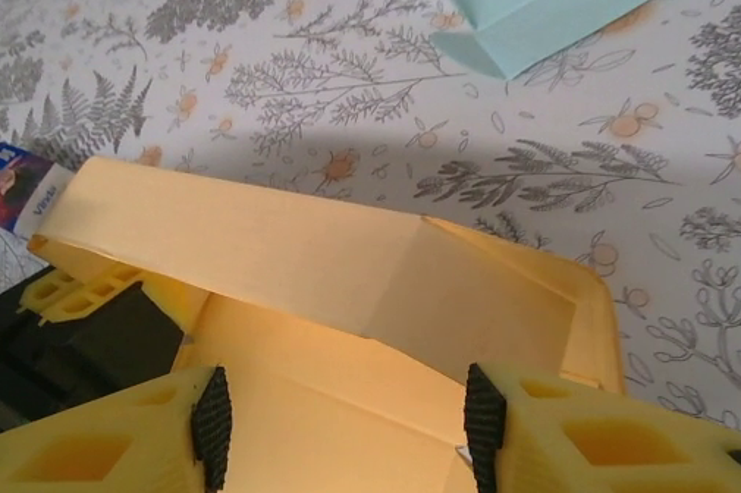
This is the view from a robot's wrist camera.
aligned with the paper box located at (326, 294) within 4.2 cm? Yes or no?
Yes.

how far is the paper box located at (326, 294) in front of gripper along the direction its pointing
No need to be exact.
5 cm.

